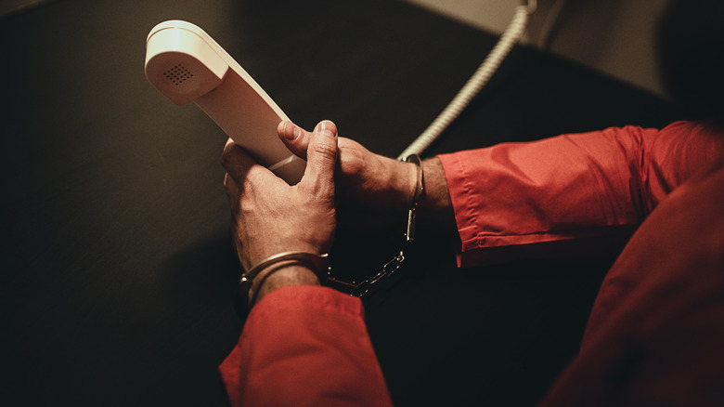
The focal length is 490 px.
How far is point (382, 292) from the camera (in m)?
0.454
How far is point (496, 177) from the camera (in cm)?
46.6
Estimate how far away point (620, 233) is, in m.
0.464
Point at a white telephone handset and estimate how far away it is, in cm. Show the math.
Pixel: (219, 92)
Edge pixels: (152, 29), (303, 174)
Span in the image = sqrt((303 - 152)^2 + (174 - 29)^2) = 209 px
Actual span ≈ 17.0 cm
Depth = focal length * actual span / span in the image = 490 * 17.0 / 209 = 39.9 cm
